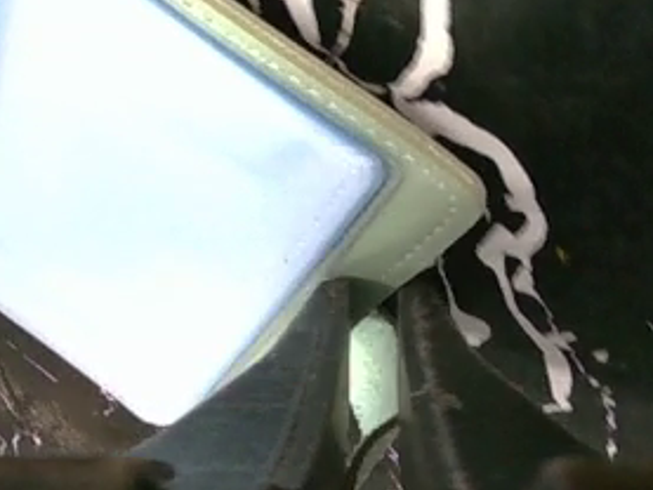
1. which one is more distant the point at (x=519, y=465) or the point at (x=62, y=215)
The point at (x=62, y=215) is the more distant one.
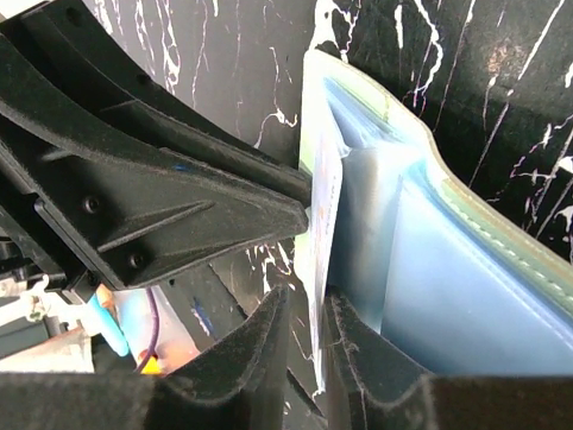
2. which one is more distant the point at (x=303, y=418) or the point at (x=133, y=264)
The point at (x=303, y=418) is the more distant one.
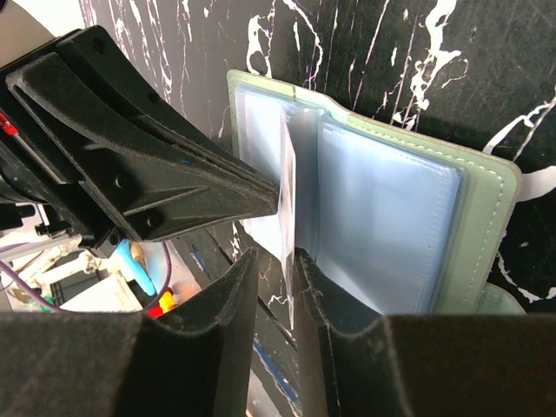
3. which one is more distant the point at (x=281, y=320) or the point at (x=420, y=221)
The point at (x=281, y=320) is the more distant one.
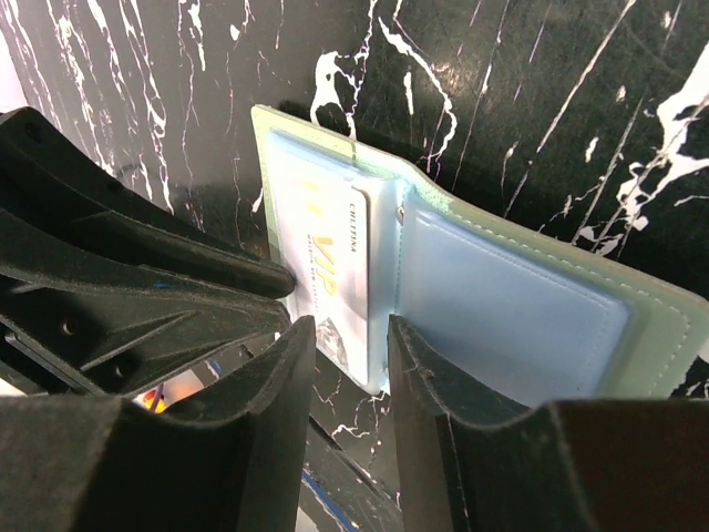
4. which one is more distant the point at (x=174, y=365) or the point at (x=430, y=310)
The point at (x=174, y=365) is the more distant one.
